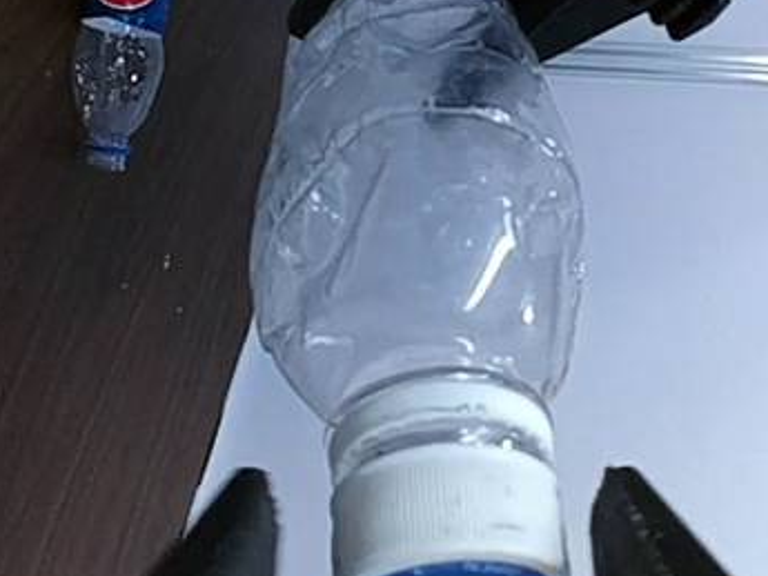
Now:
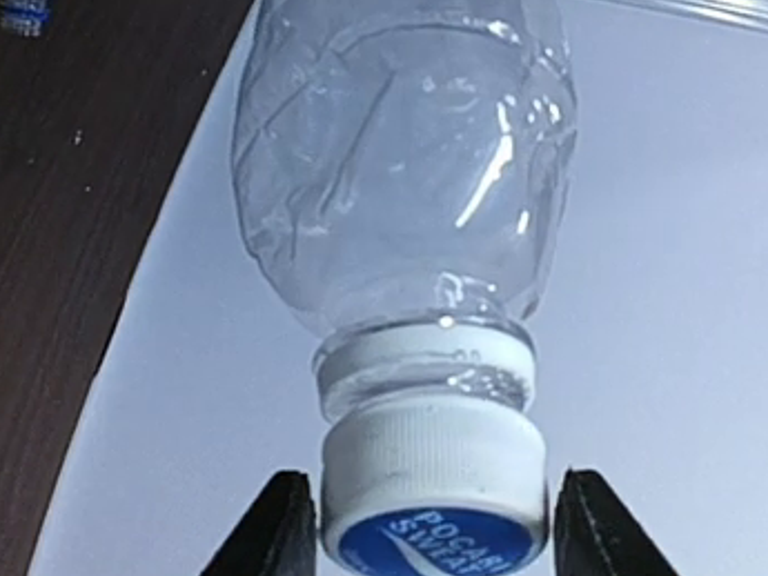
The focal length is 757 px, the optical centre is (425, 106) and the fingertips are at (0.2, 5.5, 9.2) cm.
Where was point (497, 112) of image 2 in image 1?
[496, 195]
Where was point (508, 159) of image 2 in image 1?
[508, 233]
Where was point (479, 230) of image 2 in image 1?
[484, 298]
